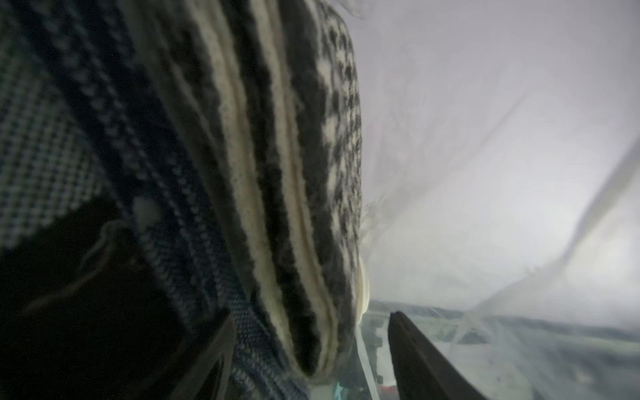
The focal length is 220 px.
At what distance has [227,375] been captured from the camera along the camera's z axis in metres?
0.085

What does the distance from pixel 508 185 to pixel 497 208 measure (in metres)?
0.054

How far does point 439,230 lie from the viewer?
51.6cm

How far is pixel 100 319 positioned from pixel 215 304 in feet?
0.111

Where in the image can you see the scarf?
[276,173]

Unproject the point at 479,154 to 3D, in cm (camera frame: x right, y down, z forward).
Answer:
(28.9, -7.1, 39.7)

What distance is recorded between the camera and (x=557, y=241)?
48.3cm

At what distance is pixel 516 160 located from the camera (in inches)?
15.43

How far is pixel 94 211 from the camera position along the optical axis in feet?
0.201

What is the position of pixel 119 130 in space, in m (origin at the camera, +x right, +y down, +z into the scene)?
(-0.056, -0.018, 0.064)

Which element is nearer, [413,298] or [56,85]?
[56,85]

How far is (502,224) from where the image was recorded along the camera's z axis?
0.473 m

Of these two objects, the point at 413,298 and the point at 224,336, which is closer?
the point at 224,336

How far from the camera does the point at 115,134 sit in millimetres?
63

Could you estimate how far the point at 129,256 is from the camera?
69 mm

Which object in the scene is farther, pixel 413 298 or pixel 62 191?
pixel 413 298

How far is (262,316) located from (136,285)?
5.0 centimetres

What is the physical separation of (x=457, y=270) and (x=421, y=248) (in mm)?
125
